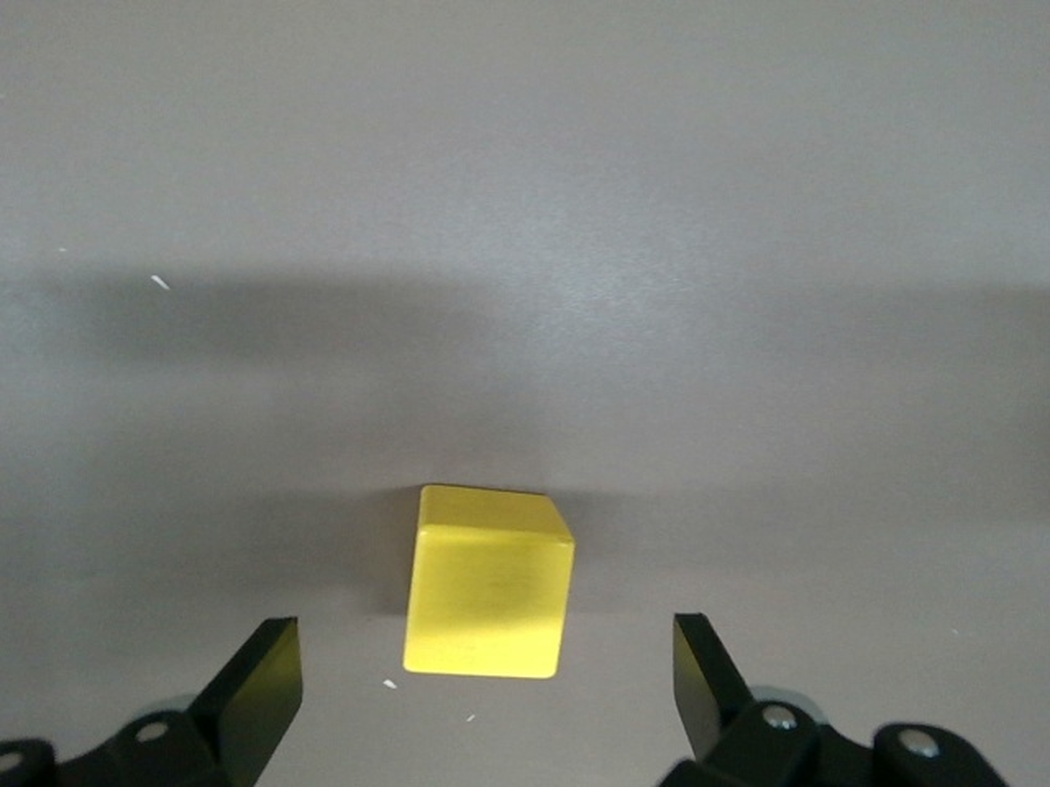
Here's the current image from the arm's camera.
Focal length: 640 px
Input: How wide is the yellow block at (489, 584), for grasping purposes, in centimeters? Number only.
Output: 5.0
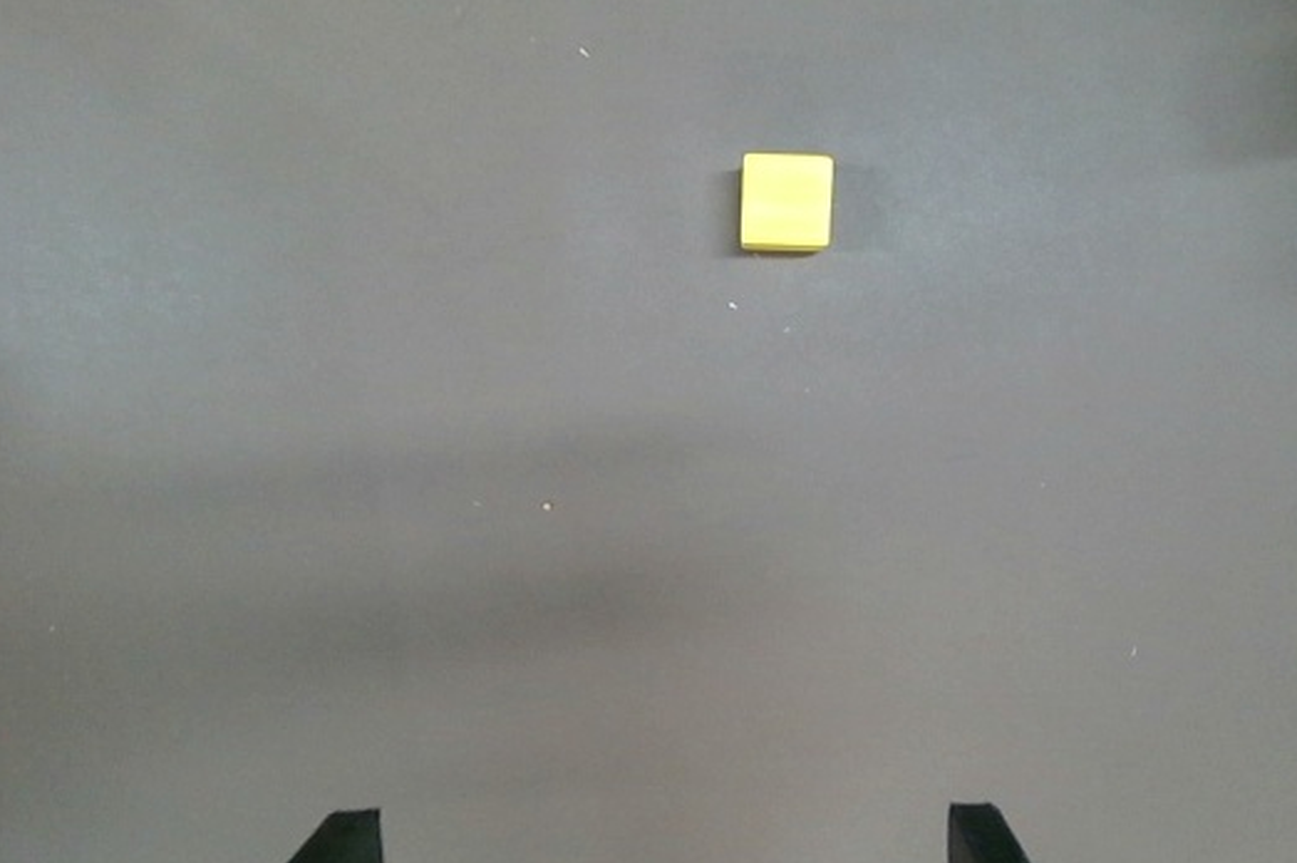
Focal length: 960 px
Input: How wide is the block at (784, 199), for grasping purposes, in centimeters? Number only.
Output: 5.2
